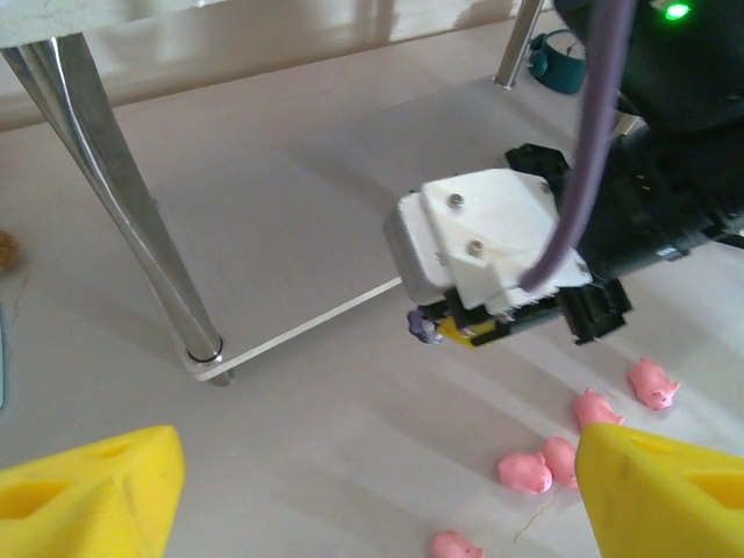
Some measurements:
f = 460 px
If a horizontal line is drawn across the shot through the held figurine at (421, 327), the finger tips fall below it.
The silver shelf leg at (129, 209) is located 175 millimeters from the end effector's fingertips.
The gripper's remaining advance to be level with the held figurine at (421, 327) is 187 millimeters.
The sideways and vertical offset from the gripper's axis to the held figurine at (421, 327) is 29 millimeters to the right and 86 millimeters down.
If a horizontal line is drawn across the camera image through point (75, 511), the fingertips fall above it.
